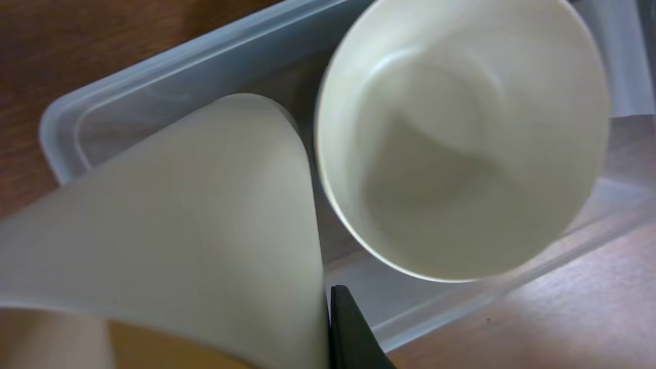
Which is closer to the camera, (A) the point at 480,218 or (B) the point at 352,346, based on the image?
(B) the point at 352,346

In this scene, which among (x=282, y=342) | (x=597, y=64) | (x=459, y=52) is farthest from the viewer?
(x=459, y=52)

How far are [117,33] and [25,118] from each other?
0.290 feet

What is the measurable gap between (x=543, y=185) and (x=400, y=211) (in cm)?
9.1

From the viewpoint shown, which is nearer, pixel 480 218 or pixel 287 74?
pixel 480 218

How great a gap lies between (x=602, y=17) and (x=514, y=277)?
0.705 ft

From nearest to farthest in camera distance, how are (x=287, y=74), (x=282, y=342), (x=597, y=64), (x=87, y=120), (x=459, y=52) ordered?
1. (x=282, y=342)
2. (x=87, y=120)
3. (x=597, y=64)
4. (x=459, y=52)
5. (x=287, y=74)

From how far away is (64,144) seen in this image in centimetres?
14.8

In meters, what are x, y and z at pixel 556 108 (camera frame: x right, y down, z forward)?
(0.140, -0.048, 0.204)

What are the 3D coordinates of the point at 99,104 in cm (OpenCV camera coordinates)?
(-10.4, -3.7, 14.9)

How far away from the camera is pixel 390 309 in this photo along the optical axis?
0.294m

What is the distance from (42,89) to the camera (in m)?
0.229

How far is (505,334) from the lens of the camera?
316 millimetres

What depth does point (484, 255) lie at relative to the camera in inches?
7.92

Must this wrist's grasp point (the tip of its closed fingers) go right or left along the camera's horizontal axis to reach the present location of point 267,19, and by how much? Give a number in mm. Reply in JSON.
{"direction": "left", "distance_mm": 27}

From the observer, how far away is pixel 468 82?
0.229m

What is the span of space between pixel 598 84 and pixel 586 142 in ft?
0.107

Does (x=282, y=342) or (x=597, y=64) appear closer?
(x=282, y=342)

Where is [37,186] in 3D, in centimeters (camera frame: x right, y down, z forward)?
(-21.2, 0.0, 23.9)

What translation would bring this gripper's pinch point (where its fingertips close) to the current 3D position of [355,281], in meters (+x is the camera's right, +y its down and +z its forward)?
(0.023, 0.048, 0.189)

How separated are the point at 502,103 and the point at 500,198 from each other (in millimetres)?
65

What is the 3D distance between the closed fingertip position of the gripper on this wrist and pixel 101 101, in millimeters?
134

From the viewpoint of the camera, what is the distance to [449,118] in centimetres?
23.8

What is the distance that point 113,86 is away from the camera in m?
0.143

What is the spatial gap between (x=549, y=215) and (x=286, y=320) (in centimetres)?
19.3

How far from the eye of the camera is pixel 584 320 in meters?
0.326

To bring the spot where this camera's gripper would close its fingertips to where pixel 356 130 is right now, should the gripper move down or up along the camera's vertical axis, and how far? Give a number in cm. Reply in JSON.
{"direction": "up", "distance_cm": 7.2}
